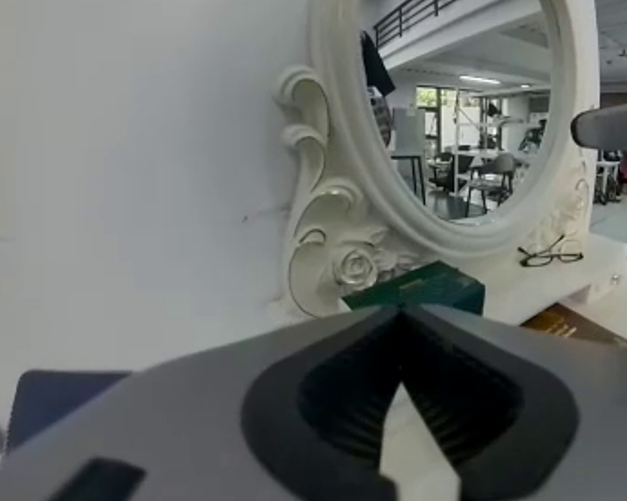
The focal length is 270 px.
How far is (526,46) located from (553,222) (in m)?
4.154

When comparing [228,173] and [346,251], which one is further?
[346,251]

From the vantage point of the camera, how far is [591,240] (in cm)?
43.1

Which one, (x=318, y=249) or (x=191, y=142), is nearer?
(x=191, y=142)

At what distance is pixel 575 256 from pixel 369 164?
0.481 metres

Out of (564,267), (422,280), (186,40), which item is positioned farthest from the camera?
(564,267)

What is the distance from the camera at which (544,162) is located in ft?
1.272

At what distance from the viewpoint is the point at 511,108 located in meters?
2.920

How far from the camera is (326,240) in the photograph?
347mm

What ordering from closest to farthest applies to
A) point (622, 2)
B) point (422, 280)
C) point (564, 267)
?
point (422, 280), point (564, 267), point (622, 2)

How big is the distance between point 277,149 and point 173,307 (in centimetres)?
24.5

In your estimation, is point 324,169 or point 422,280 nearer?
point 324,169

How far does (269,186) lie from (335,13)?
0.693 ft

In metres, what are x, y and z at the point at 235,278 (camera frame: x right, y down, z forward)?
(-0.100, 0.037, 0.372)

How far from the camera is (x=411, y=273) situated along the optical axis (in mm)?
362

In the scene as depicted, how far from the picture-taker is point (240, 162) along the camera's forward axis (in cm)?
31.3

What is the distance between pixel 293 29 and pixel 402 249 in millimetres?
315

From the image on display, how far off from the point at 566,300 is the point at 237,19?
27.13 inches

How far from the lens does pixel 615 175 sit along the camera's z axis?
116.06 inches

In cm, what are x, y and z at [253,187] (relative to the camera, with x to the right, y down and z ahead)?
(-7.2, -7.1, 32.8)

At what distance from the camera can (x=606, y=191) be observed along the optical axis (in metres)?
3.084

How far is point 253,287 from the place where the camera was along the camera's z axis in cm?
38.2

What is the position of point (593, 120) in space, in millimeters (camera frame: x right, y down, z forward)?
(168, -71, 97)
